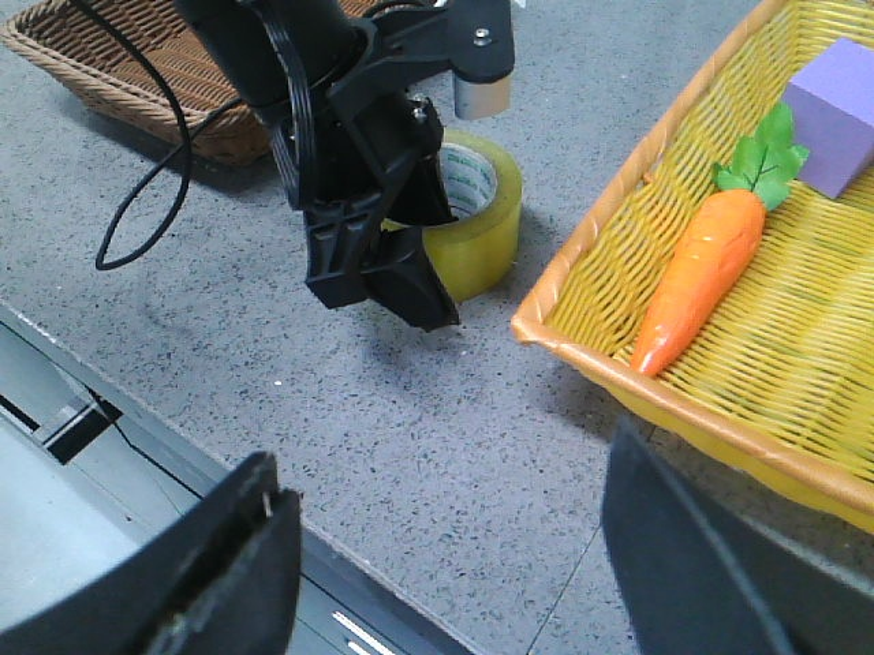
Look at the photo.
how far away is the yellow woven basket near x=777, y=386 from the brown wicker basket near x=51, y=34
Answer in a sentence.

The distance from the brown wicker basket near x=51, y=34 to the yellow woven basket near x=777, y=386 is 56 cm.

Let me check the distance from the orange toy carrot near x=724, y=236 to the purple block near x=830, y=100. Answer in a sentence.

The purple block near x=830, y=100 lies at a distance from the orange toy carrot near x=724, y=236 of about 11 cm.

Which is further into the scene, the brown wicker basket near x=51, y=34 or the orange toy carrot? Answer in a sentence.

Depth comparison of the brown wicker basket near x=51, y=34 and the orange toy carrot: the farther is the brown wicker basket.

